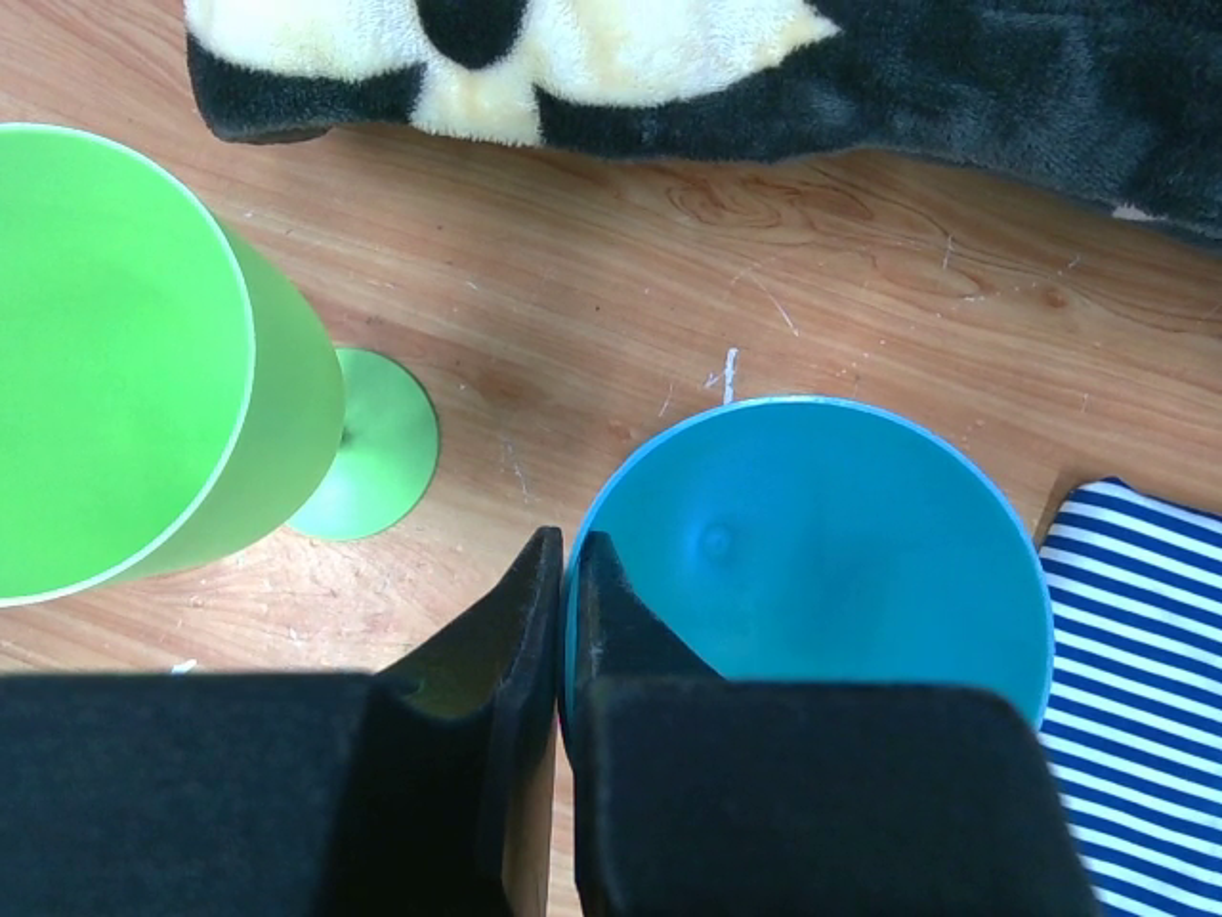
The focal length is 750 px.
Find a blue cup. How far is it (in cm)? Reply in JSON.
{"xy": [812, 539], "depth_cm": 16.2}
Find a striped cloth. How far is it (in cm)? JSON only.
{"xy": [1131, 734], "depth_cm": 27.2}
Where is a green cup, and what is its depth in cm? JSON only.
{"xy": [184, 415], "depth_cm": 20.7}
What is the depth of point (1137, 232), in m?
0.300
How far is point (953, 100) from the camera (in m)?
0.164
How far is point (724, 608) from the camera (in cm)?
17.1
